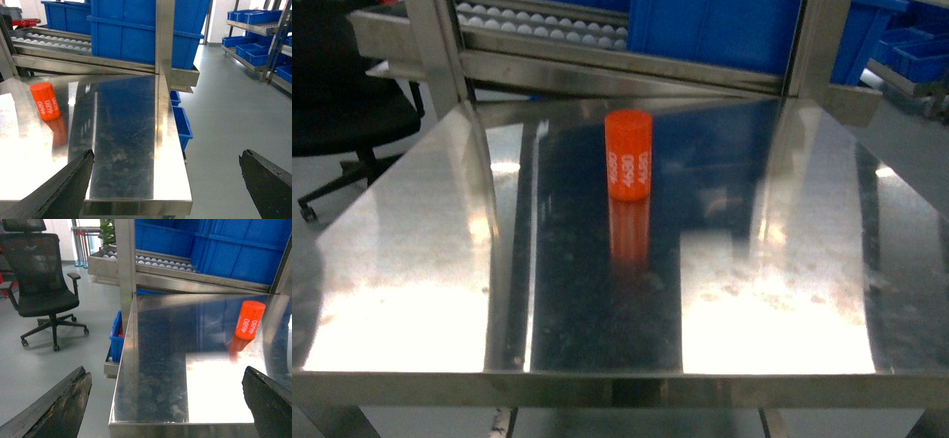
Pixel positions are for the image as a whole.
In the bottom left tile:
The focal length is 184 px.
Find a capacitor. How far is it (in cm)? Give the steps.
Position in the image: (249, 320)
Opposite edges: (242, 339), (255, 301)
Span in pixels = √((255 - 242)² + (339 - 301)²) = 40 px
Real span ≈ 9.4 cm
Distance = focal length · real span / span in pixels = 184 · 9.4 / 40 = 43.2 cm
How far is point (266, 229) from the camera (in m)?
0.71
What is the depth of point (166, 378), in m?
0.33
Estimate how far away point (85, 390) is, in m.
0.10
